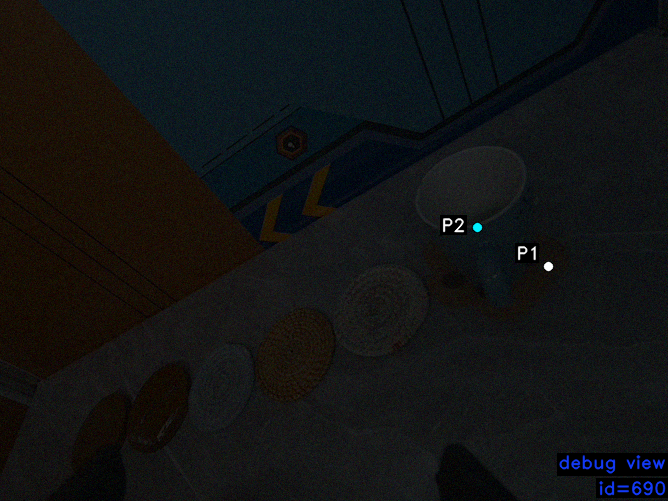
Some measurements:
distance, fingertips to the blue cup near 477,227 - 23.5 centimetres.
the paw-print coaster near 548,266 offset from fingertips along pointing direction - 22.7 centimetres.
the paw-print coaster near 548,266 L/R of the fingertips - Right.
